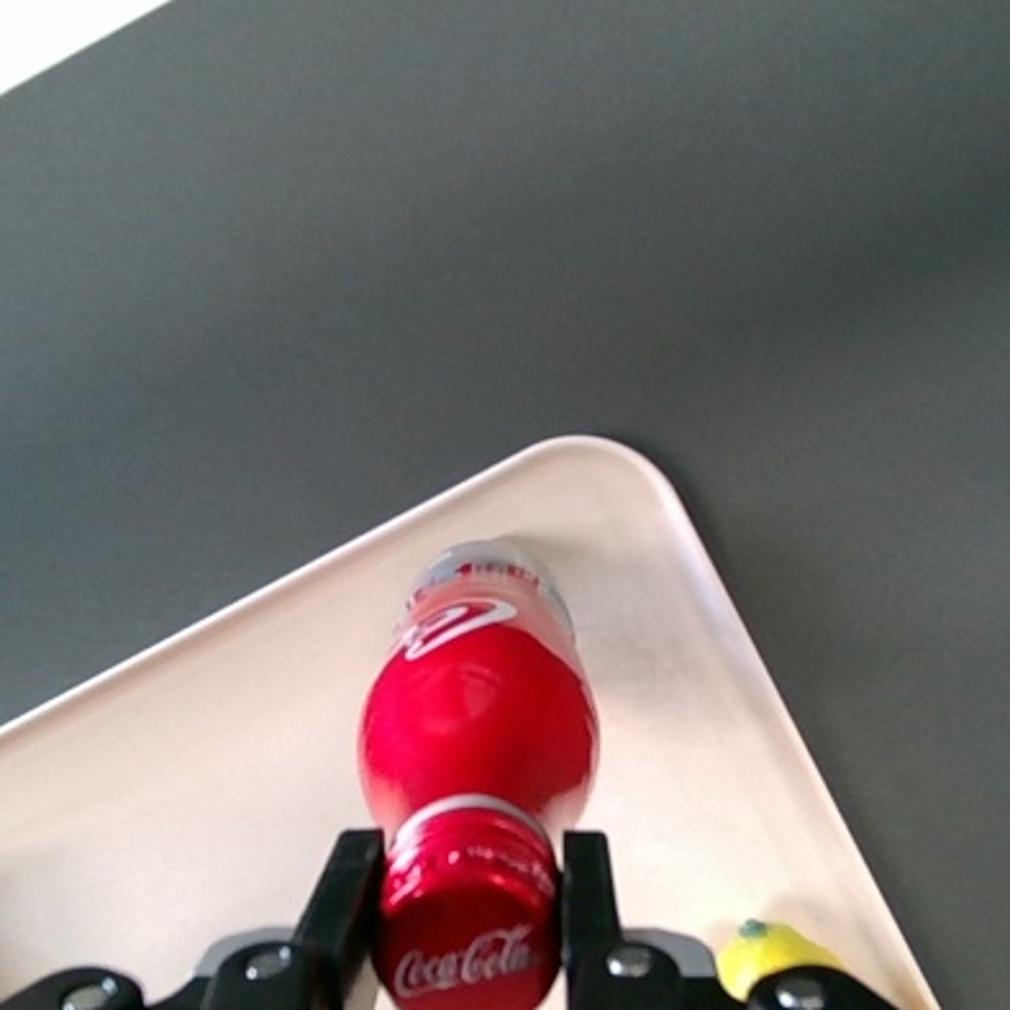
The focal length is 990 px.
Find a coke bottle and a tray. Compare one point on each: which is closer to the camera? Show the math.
Coke bottle: at (478, 744), depth ≈ 15.7 cm
Tray: at (155, 803), depth ≈ 33.2 cm
Compare the depths: 15.7 < 33.2
Closer: coke bottle
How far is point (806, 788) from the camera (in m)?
0.31
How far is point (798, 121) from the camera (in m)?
0.31
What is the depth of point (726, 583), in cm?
31.6
